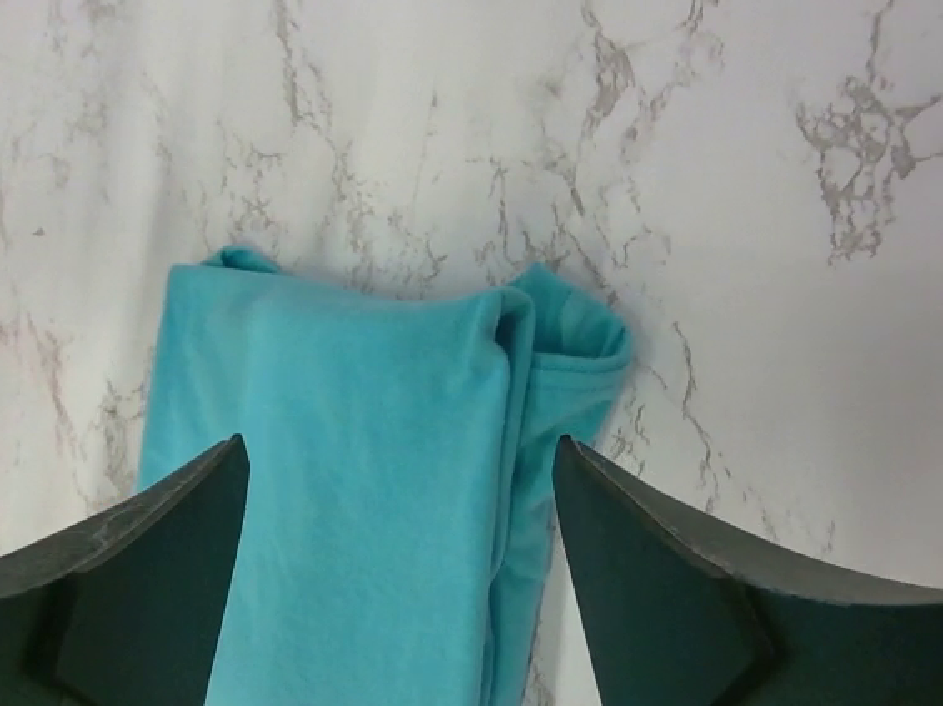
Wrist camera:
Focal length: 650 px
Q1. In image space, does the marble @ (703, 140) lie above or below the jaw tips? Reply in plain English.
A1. In the frame, the marble @ (703, 140) is above the jaw tips.

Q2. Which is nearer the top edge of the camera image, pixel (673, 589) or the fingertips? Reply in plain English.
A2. The fingertips are nearer the top of the camera image than pixel (673, 589).

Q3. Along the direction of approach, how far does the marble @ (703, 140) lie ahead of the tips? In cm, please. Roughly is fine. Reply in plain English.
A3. In the pointing direction, the distance still to close between the jaws and the marble @ (703, 140) is 11 centimeters.

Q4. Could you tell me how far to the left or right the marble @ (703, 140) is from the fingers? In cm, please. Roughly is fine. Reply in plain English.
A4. The side-to-side move that centers the gripper on the marble @ (703, 140) is 10 centimeters to the right.

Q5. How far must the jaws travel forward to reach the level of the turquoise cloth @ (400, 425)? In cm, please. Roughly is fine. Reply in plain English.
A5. Measured along the approach axis, the fingertips are short of the turquoise cloth @ (400, 425) by 5 centimeters.

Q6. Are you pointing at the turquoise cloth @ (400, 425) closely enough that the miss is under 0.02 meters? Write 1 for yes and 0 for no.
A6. 0

